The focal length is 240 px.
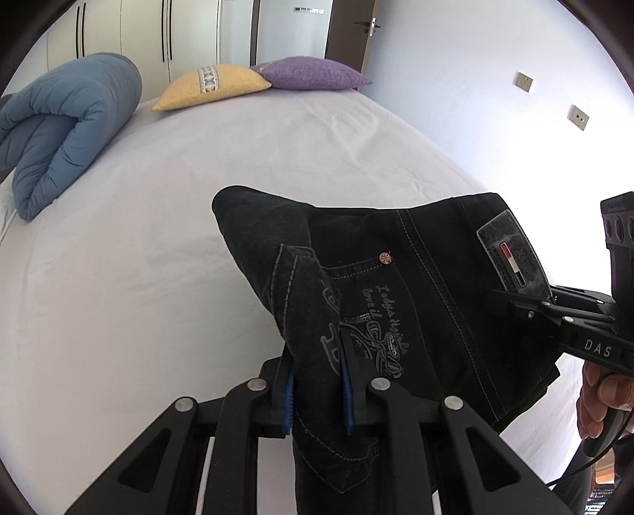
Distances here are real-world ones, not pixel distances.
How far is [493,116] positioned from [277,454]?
1680 mm

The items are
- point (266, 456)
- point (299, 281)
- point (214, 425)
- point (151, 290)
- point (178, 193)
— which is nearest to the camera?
point (214, 425)

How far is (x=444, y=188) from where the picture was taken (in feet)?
1.325

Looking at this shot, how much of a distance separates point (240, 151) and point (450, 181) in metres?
0.431

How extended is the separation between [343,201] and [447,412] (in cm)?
32.7

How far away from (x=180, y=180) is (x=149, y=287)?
0.222 meters

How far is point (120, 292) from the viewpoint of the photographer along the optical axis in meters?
0.236

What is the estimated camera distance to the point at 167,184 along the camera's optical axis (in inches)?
14.09

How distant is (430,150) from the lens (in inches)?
19.70

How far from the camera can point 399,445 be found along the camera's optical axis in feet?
0.161

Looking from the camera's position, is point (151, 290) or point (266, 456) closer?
point (266, 456)

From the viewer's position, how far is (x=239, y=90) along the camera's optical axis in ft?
2.234

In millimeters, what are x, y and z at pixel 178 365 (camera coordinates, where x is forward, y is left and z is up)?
(204, 140, -94)

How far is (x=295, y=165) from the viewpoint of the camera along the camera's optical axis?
40.2cm

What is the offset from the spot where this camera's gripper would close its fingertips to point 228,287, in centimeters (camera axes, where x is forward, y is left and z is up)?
(12.8, 10.0, 1.7)

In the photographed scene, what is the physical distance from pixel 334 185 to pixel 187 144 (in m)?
0.372

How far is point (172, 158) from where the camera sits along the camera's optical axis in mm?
411

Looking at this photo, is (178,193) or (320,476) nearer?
(320,476)

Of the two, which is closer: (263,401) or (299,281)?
(263,401)

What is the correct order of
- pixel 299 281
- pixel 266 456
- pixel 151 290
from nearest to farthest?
1. pixel 299 281
2. pixel 266 456
3. pixel 151 290

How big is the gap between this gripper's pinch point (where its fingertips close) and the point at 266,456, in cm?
13.4

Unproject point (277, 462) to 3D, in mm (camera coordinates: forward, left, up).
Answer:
(158, 35, -163)

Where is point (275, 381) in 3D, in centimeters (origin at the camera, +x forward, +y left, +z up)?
(8.3, 1.6, -4.1)

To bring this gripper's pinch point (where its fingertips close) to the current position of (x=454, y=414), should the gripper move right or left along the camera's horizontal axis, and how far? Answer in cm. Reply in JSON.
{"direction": "right", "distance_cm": 4.4}

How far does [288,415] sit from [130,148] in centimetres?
73.5

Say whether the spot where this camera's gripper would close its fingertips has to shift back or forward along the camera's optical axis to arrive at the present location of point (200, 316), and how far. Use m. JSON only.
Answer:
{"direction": "forward", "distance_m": 0.105}

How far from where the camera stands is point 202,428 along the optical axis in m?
0.060
